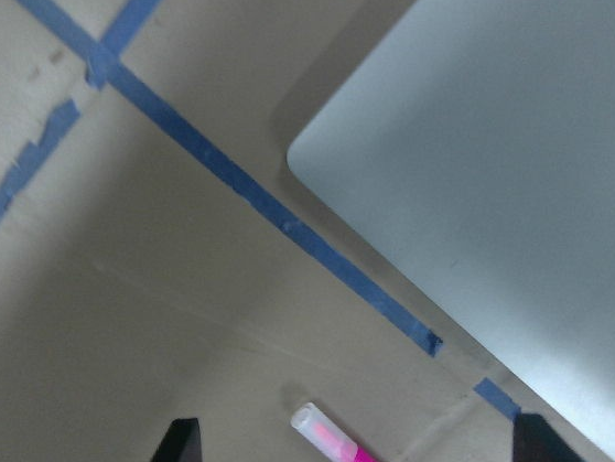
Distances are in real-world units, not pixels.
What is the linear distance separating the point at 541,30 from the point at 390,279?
0.424 ft

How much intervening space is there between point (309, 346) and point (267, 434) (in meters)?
0.056

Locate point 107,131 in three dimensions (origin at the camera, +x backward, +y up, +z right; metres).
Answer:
(-0.226, 0.043, -0.088)

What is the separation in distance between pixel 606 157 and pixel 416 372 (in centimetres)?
14.0

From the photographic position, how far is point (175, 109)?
226mm

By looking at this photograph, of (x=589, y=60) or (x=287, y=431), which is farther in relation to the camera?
(x=287, y=431)

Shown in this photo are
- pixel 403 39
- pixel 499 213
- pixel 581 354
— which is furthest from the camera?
pixel 581 354

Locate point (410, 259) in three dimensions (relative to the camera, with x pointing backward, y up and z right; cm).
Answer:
(-24.3, -1.4, 4.9)

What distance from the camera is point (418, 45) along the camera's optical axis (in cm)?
21.8

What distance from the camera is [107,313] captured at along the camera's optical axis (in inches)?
9.77

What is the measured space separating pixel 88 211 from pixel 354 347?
0.144m

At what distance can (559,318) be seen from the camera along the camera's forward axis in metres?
0.258

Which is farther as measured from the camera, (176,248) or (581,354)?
(581,354)

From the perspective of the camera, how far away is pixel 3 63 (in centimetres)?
21.6

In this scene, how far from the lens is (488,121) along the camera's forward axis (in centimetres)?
22.8

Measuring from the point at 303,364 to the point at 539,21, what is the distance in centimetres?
19.2

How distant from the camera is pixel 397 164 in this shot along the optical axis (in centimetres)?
23.1

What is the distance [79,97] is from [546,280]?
23.3cm

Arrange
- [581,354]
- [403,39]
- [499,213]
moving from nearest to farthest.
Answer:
[403,39] → [499,213] → [581,354]

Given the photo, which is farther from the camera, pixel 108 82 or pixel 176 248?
pixel 176 248

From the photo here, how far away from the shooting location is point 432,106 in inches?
8.86

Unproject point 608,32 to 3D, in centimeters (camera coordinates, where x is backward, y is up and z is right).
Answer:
(-22.1, 8.6, 13.1)

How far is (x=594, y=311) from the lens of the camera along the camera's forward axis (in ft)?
0.847
